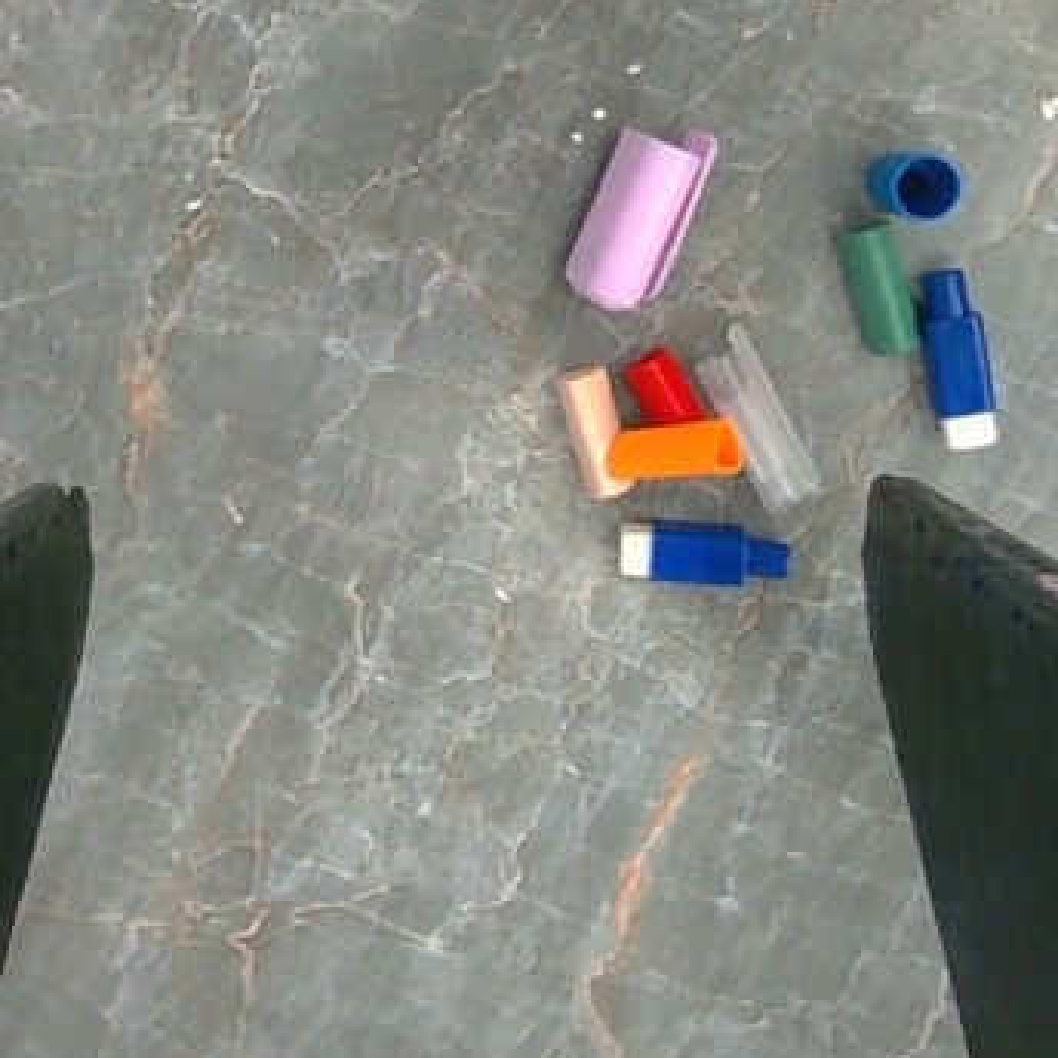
At what distance from the camera does the orange cap at (690,450) appear?
a: 5cm
b: 16cm
c: 31cm
d: 9cm
Answer: c
How much is the width of the purple cap at (653,179)?
a: 5cm
b: 2cm
Answer: b
Estimate the physical length of the purple cap at (653,179) from the picture.
a: 6cm
b: 4cm
Answer: b
